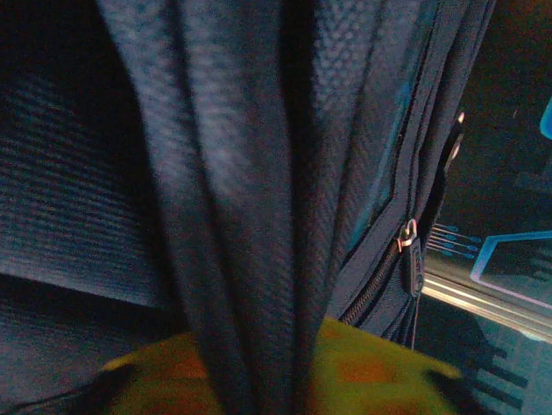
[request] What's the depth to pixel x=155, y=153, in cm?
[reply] approximately 5.5 cm
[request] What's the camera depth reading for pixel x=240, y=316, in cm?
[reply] approximately 6.2 cm
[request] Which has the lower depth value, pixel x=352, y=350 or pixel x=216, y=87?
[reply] pixel x=216, y=87
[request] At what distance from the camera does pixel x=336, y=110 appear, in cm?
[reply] approximately 6.1 cm
